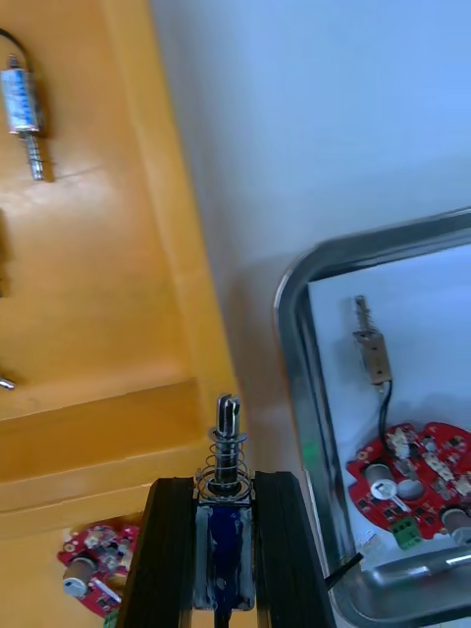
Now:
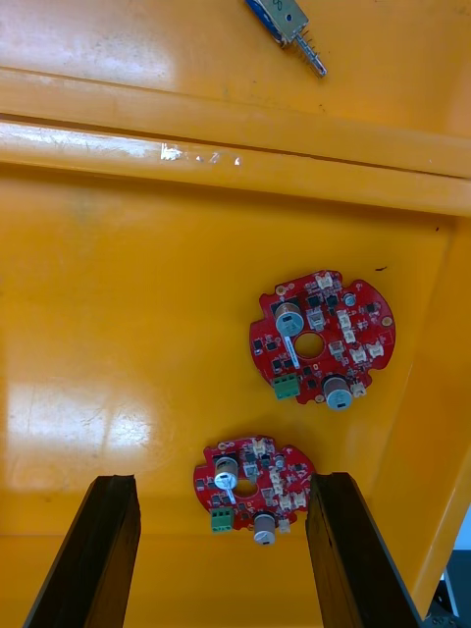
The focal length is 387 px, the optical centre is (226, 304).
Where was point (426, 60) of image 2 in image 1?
[98, 337]
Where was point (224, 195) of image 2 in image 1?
out of view
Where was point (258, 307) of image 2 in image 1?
[63, 561]
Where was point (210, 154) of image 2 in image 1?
out of view
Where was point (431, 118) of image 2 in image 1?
[129, 374]
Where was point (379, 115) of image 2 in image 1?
[83, 388]
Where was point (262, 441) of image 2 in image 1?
out of view
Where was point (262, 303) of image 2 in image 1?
[61, 560]
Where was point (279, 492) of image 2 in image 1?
out of view
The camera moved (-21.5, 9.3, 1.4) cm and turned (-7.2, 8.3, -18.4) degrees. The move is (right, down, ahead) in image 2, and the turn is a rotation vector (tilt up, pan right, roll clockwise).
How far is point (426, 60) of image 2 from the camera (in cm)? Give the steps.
In image 1: (98, 337)
Lens distortion: small
With the camera's turn undone = (98, 337) rotated by (7.2, -8.3, 18.4) degrees = (36, 235)
Disparity in x = 36 − 426 = -390 px
Pixels from centre = 36 − 226 = -190 px
Depth = (focal length × move right − pixels from centre × move ahead) / disparity = (387 × (-21.5) − (-190) × 1.4) / (-390) = (-8320.5 − (-266)) / (-390) = -8054.5 / (-390) = 20.7 cm
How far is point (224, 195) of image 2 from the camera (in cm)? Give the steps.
In image 1: out of view, so can't triangulate
Depth by eye ≈ 21.9 cm
